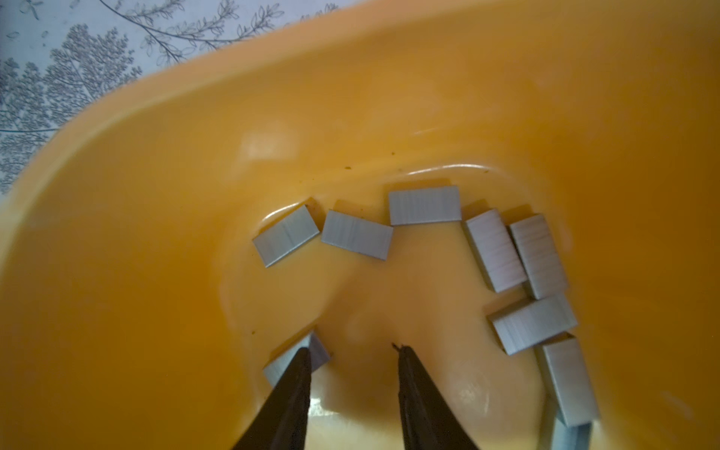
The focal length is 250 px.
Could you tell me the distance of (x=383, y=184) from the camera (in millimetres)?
101

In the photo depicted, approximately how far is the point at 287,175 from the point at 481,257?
7.6 cm

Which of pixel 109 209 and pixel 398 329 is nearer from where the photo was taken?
pixel 109 209

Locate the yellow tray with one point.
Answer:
(156, 233)

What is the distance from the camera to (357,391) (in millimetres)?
101

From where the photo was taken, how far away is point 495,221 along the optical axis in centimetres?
9.4

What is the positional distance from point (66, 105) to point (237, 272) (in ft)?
0.397

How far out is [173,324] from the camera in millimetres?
83

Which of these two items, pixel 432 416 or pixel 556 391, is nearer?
pixel 432 416

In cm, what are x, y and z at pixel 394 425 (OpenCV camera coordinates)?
(1.5, 7.6, 10.0)

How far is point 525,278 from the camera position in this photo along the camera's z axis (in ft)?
0.301

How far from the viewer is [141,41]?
0.121 meters

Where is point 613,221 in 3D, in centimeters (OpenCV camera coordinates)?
(7.9, 0.1, 7.7)

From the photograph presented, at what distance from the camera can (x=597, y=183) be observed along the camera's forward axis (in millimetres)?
77

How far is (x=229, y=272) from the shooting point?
0.104 metres

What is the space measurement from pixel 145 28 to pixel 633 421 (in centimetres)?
24.8

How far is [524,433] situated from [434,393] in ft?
0.185
